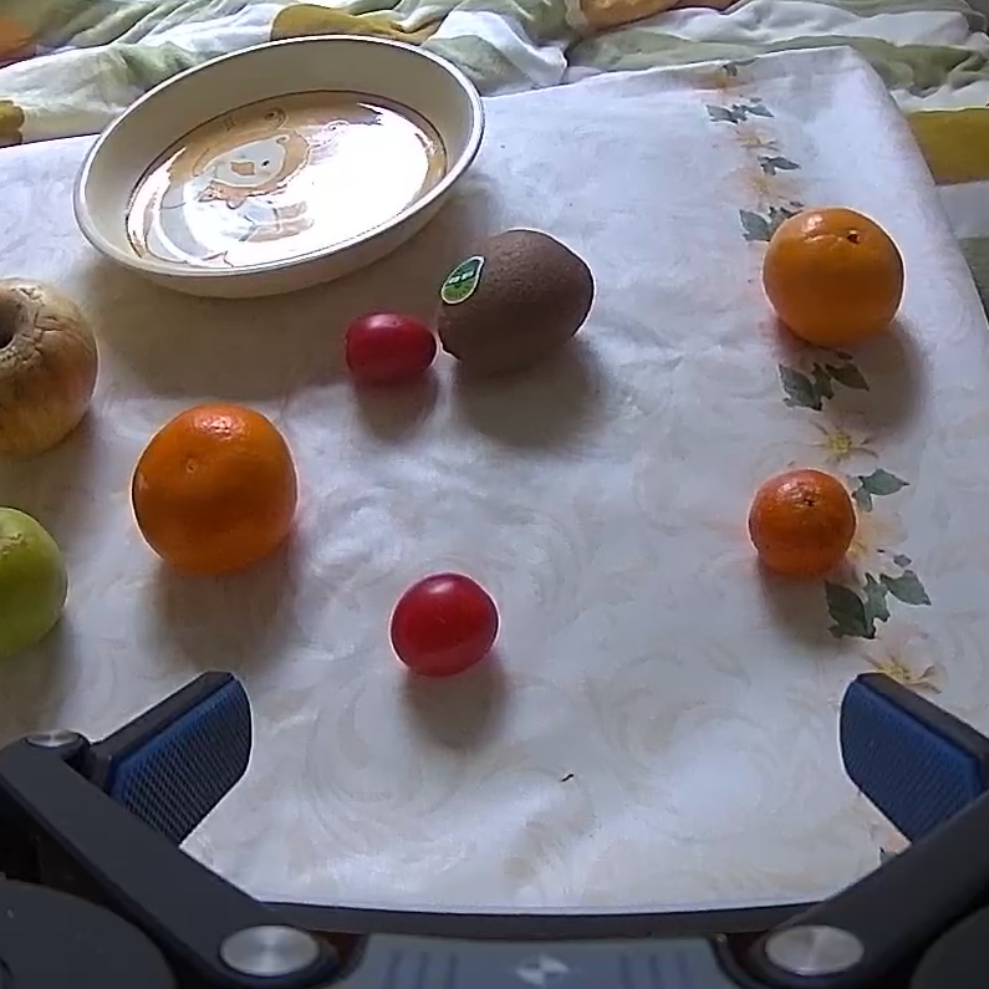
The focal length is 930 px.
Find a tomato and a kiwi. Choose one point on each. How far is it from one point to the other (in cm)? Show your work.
Tomato: pixel (447, 621), depth ≈ 26.9 cm
Kiwi: pixel (515, 301), depth ≈ 33.1 cm
Difference across the image ≈ 10.6 cm
Depth difference = 33.1 - 26.9 = 6.2 cm
Distance = sqrt(difference across the image^2 + depth difference^2) = sqrt(10.6^2 + 6.2^2) = 12.3 cm
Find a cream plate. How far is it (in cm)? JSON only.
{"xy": [280, 166], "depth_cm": 42.9}
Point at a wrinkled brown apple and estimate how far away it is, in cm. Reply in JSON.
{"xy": [11, 362], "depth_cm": 29.5}
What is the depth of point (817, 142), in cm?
44.5
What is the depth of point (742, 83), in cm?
48.0
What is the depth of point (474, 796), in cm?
25.8
